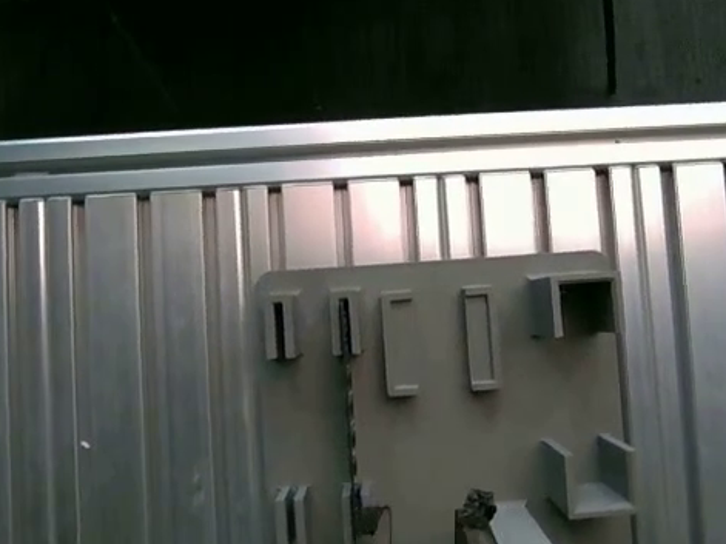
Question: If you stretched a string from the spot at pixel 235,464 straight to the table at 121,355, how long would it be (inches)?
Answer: around 3.7 inches

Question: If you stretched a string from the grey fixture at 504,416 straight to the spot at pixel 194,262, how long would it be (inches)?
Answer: around 8.0 inches

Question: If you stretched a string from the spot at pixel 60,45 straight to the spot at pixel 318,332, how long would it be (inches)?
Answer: around 46.1 inches

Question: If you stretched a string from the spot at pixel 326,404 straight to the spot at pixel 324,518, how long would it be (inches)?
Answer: around 2.6 inches

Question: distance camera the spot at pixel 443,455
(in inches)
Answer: around 13.8 inches

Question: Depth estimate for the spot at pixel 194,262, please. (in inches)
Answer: around 14.5 inches

